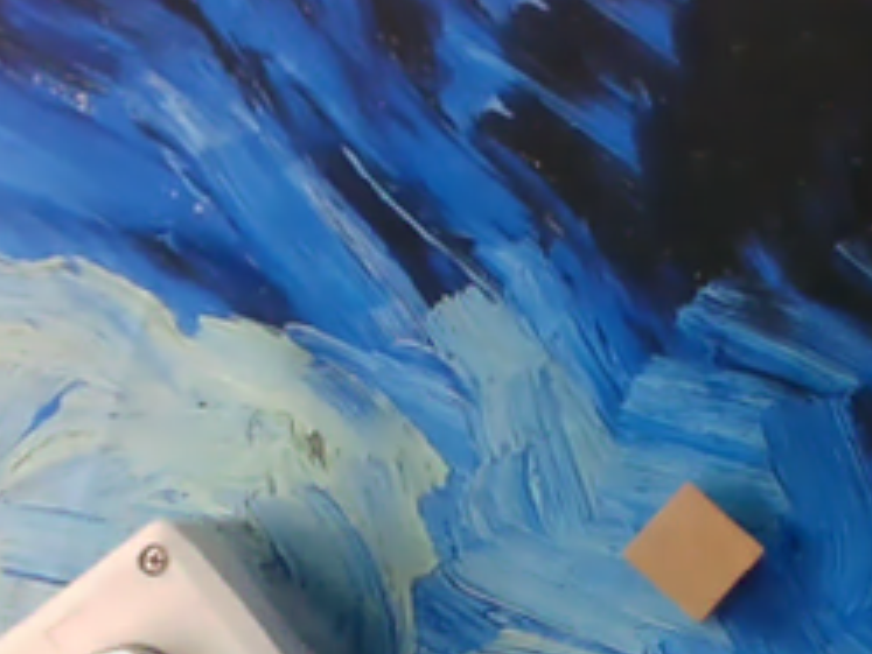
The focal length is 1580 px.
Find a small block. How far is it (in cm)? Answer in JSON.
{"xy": [691, 550], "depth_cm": 45.2}
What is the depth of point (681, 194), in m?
0.48
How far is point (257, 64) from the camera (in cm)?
48.2
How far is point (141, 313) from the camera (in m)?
0.48
